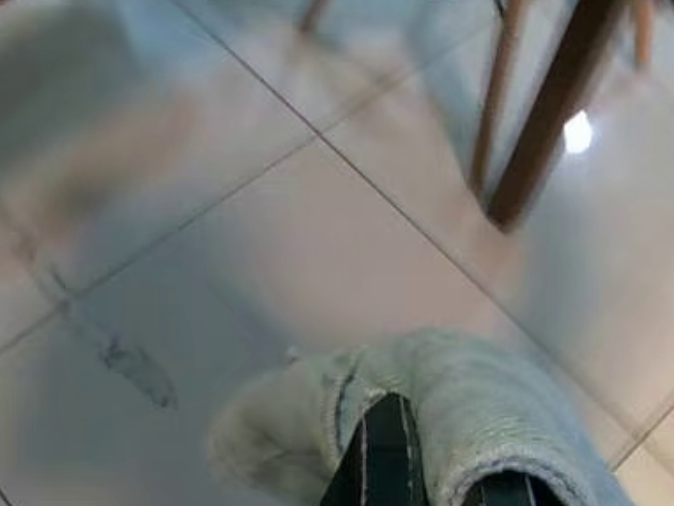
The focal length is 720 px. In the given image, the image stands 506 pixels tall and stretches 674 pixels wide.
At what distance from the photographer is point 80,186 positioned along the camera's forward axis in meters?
1.00

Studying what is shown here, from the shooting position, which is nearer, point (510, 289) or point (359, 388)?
point (359, 388)

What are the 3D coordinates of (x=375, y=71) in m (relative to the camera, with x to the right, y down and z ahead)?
(0.061, -0.272, 1.116)

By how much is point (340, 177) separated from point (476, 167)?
7.45 inches

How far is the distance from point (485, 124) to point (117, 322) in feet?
1.77

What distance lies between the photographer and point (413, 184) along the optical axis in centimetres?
100.9

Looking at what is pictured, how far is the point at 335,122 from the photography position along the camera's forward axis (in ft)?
3.49

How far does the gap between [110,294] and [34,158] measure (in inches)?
9.59

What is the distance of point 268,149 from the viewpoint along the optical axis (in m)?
1.04

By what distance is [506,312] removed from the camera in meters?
0.91

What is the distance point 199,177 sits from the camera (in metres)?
1.01

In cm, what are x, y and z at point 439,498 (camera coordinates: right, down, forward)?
(1.1, 2.7, 7.6)

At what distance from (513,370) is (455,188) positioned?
0.92 metres

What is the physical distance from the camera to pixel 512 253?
0.95 metres

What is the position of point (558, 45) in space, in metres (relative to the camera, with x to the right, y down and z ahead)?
(0.234, -0.219, 0.769)

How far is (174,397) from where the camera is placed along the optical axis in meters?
0.86

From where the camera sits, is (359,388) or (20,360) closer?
(359,388)

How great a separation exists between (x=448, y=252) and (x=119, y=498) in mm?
503

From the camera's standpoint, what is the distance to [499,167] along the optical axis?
3.307 feet

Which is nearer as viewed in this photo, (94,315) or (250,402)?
(250,402)

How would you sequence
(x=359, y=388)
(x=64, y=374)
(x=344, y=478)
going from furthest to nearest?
1. (x=64, y=374)
2. (x=359, y=388)
3. (x=344, y=478)

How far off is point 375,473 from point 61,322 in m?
0.89

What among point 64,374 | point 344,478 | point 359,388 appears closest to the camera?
point 344,478
